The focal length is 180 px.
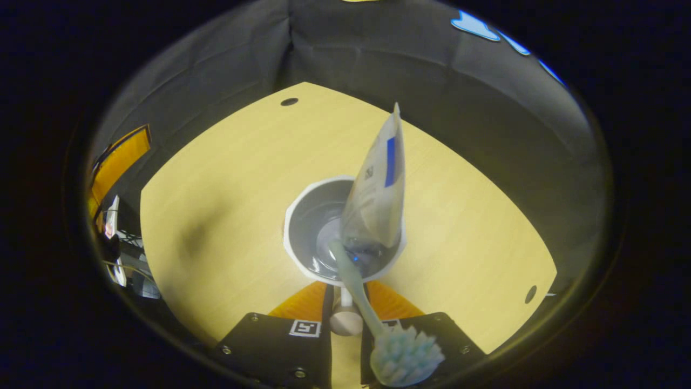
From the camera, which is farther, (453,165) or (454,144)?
(454,144)

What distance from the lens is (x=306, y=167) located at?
0.269 metres

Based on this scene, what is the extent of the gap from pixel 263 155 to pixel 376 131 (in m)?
0.221

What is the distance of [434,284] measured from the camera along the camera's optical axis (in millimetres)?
181

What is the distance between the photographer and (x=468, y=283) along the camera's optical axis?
0.582ft

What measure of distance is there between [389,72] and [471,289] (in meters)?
0.560

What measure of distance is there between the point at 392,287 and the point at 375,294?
0.101 m

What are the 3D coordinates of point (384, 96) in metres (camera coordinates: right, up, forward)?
(0.107, 0.330, 0.404)

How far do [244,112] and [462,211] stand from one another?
580mm

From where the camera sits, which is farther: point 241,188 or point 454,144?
point 454,144

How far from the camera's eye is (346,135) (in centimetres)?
30.8

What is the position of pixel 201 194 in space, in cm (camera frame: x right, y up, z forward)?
(-27.1, 0.9, 23.9)

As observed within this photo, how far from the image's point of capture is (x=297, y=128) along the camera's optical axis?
1.047ft

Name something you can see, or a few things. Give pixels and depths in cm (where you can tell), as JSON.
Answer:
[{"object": "white cup", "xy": [294, 216], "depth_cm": 11.0}, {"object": "wooden desk", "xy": [216, 189], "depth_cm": 24.5}, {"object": "pale green toothbrush", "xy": [353, 280]}, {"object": "toothpaste tube", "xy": [378, 189]}]

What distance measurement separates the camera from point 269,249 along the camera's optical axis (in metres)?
0.200

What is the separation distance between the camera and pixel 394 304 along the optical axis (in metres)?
0.086

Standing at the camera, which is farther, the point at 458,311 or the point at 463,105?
the point at 463,105

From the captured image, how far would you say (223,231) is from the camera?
0.677 ft
